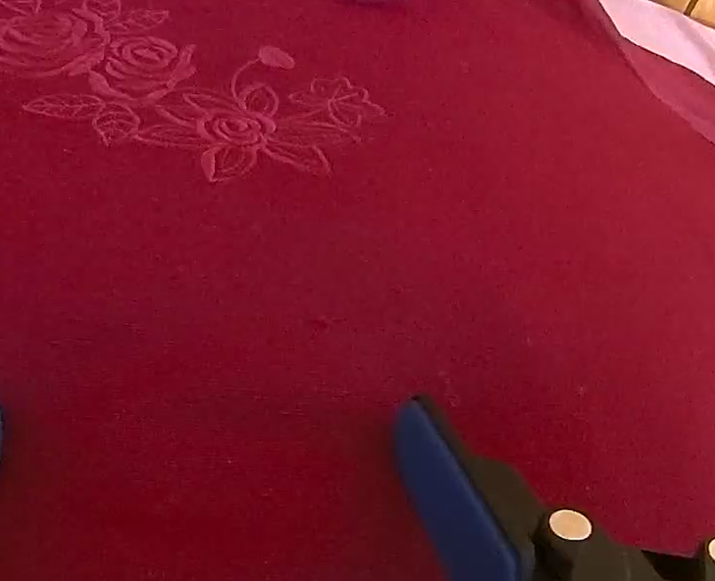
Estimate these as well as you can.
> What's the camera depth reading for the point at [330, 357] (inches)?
5.0
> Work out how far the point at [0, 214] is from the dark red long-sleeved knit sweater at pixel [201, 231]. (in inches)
1.8
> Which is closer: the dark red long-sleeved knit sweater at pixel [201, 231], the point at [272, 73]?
dark red long-sleeved knit sweater at pixel [201, 231]
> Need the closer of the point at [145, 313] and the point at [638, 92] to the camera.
point at [145, 313]
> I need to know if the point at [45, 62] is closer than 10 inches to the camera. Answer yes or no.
yes
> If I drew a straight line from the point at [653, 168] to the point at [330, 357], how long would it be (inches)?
7.5
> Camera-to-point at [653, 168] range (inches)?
9.5
